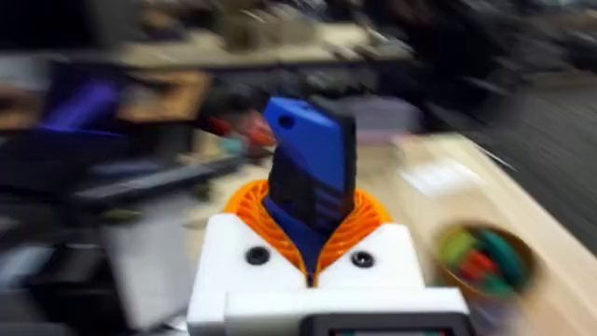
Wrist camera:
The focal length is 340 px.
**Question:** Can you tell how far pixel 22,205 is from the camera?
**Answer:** The distance from the camera to pixel 22,205 is 27.4 in.

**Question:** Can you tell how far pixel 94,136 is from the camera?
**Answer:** The distance from the camera to pixel 94,136 is 34.9 in.

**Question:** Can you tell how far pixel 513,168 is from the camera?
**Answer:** The distance from the camera to pixel 513,168 is 82.1 in.

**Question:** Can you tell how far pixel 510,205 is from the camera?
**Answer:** The distance from the camera to pixel 510,205 is 27.5 in.

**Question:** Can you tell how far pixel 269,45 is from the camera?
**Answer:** The distance from the camera to pixel 269,45 is 80.4 in.

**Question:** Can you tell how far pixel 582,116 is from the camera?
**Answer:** The distance from the camera to pixel 582,116 is 105.2 in.

